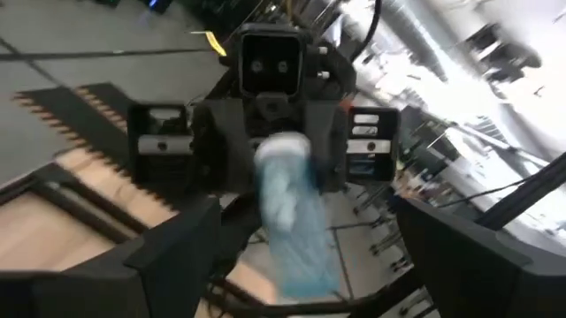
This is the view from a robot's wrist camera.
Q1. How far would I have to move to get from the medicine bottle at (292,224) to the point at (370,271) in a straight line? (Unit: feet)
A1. 13.5 feet.

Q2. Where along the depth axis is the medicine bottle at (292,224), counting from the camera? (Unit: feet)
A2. 0.4 feet.

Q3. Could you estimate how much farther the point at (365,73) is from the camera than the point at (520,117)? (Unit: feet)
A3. 2.9 feet.

